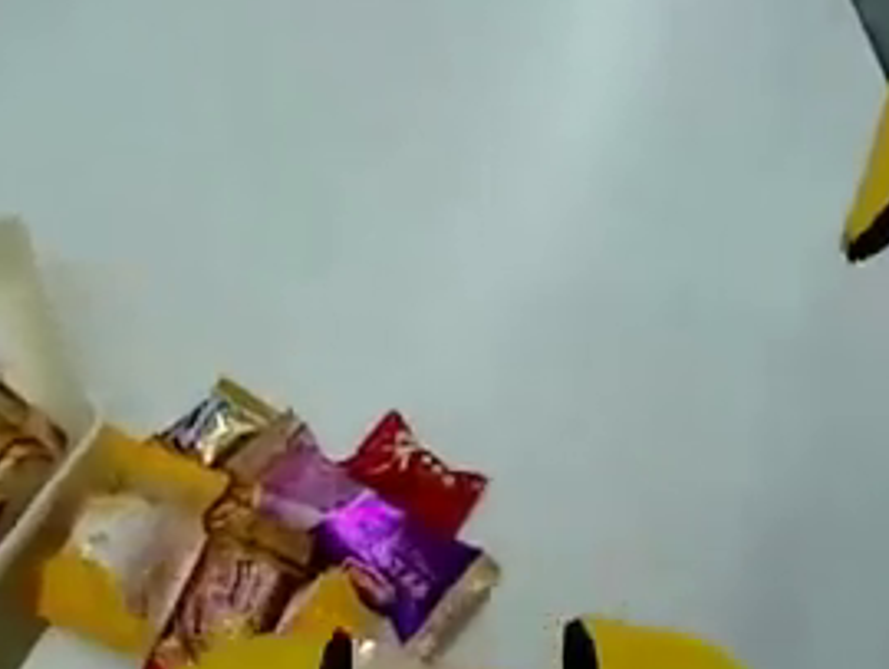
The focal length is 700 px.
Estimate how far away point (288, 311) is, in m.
0.274
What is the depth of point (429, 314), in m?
0.283
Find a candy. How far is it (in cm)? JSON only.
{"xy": [390, 463], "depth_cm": 22.6}
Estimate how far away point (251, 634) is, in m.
0.177
